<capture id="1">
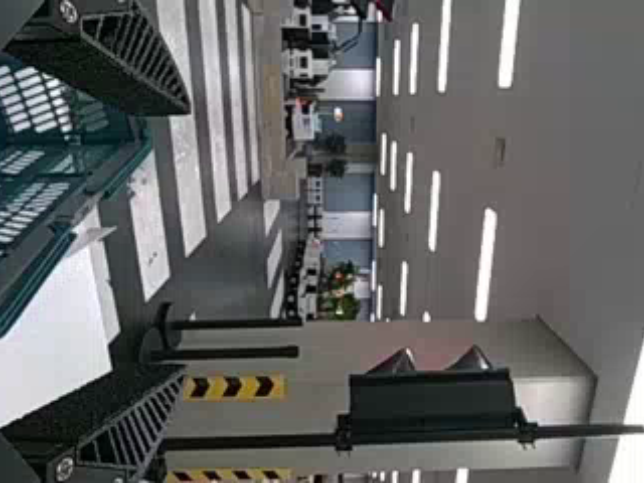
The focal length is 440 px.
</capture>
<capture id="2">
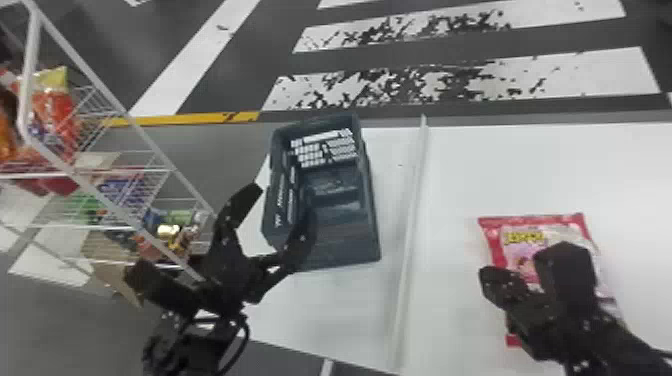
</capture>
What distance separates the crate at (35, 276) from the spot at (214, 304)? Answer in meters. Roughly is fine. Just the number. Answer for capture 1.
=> 3.9
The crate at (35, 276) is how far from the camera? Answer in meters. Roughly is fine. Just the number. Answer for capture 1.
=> 0.3
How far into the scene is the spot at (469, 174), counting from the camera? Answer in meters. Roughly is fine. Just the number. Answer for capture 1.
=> 5.0
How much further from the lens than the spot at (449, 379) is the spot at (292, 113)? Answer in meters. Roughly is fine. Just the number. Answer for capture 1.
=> 7.0
